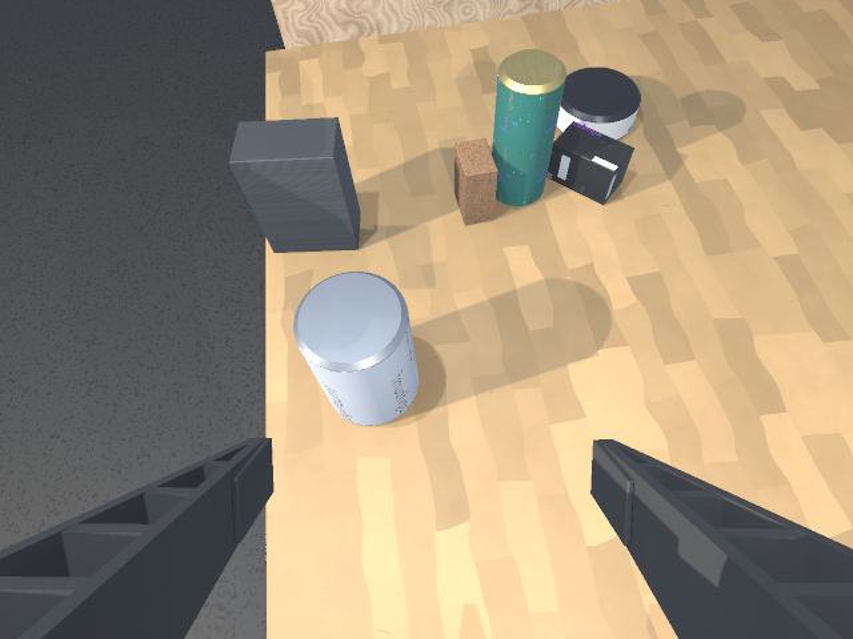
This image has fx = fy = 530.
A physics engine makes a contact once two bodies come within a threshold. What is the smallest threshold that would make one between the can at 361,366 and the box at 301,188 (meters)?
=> 0.100 metres
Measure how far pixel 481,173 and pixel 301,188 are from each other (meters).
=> 0.151 metres
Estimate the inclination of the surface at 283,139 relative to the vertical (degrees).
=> 90 deg
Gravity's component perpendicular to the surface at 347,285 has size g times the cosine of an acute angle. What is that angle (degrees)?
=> 0 deg
